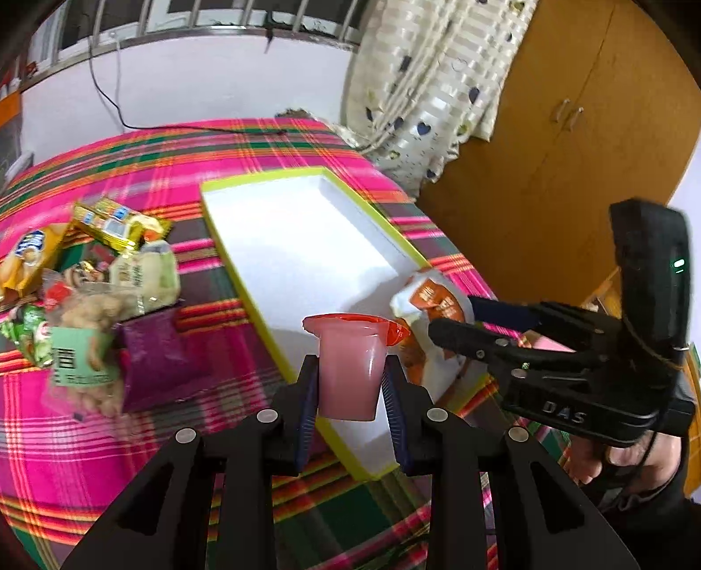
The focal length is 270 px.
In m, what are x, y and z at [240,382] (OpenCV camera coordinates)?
(-0.071, 0.063, 0.159)

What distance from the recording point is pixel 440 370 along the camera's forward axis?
0.16m

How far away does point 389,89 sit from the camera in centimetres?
64.4

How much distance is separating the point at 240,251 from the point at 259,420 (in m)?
0.18

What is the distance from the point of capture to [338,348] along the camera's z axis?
105 millimetres

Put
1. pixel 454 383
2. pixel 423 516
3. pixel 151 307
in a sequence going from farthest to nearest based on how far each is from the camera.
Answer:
1. pixel 454 383
2. pixel 151 307
3. pixel 423 516

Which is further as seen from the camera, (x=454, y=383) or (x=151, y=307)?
(x=454, y=383)

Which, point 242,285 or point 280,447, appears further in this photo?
point 242,285

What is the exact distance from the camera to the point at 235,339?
177 mm

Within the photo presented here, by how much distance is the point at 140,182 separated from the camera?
0.26 meters

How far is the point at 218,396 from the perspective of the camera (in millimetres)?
148

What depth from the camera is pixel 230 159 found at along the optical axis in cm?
33.7

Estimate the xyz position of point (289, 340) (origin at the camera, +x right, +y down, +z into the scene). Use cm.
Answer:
(-4.3, 3.9, 18.6)

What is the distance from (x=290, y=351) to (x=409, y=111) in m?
0.81

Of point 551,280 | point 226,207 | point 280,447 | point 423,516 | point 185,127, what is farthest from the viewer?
point 551,280

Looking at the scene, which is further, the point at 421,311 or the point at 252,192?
the point at 252,192

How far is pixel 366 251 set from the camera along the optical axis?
27.6cm

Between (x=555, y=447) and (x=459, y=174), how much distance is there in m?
0.97

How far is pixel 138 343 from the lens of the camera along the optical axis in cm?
11.8

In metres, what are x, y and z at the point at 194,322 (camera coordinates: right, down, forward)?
(-0.113, 0.027, 0.174)

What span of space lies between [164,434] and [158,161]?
36.5 cm

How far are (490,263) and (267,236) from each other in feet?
2.92

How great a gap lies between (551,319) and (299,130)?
529 millimetres
